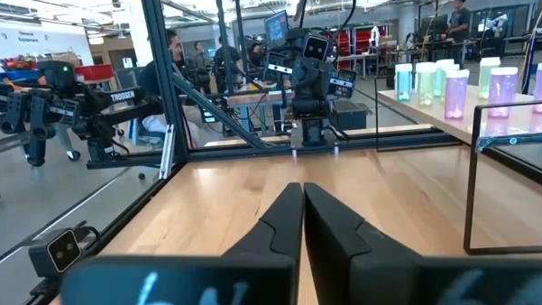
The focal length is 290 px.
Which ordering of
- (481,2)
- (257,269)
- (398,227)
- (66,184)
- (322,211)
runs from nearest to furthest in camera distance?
(257,269)
(322,211)
(398,227)
(66,184)
(481,2)

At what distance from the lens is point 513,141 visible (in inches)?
11.92

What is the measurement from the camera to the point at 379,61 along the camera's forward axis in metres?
4.20

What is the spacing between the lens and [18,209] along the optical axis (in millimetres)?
2772

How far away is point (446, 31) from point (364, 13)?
1.19 m

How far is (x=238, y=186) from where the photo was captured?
615mm

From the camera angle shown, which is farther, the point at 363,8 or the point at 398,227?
the point at 363,8

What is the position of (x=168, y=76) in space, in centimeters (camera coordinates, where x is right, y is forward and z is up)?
(-26.2, 73.7, 19.4)

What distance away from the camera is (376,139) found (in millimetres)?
753

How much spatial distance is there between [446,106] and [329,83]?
0.775 feet

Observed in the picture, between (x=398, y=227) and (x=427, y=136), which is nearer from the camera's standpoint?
(x=398, y=227)

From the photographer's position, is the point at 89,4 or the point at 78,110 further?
the point at 89,4

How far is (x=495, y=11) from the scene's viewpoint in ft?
12.92

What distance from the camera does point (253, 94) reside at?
2.18m

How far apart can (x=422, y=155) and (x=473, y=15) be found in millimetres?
4612

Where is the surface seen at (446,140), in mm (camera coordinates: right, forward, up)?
(450, 731, 31)

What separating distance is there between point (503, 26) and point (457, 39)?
2.001ft

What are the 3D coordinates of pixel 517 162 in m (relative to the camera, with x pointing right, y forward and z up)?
(0.475, 0.548, -0.020)

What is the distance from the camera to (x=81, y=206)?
8.588 feet

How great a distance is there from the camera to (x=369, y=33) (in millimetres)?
4208

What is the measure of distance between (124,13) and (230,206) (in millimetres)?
4695

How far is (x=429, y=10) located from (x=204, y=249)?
16.086ft

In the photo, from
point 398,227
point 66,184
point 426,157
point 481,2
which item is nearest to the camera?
point 398,227
